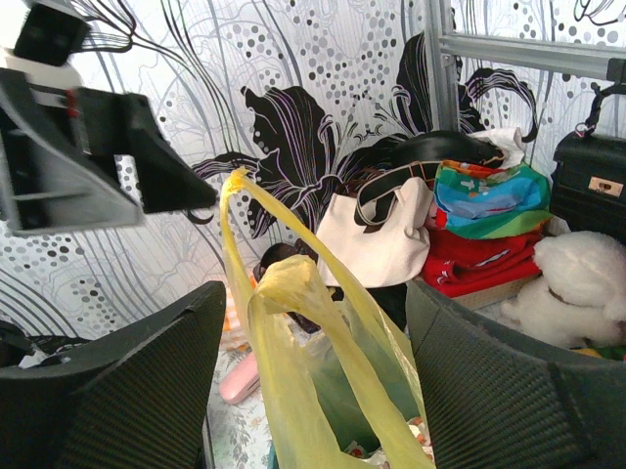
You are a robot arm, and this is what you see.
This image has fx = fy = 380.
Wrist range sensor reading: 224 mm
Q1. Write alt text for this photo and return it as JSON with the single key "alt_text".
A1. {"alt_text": "A yellow plastic bag near a black robot gripper, with handbags, bright fabric and a fluffy white toy in front of a floral patterned wall."}

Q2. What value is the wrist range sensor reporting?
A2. 224 mm

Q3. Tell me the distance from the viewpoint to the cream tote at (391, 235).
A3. 0.720 m

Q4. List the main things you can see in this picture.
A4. There is a yellow plastic bag, a cream bag, a black handbag, colourful and red fabric items, a white fluffy toy, a pink object and black gripper parts.

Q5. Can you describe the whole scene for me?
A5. A black gripper is in the foreground, and a yellow plastic bag with its handles pulled up stands in front of it. Behind are several bags, some folded red and multicoloured fabric and a fluffy white toy. The wall at the back has a black, white and grey pattern of large flowers, dots and curving lines.

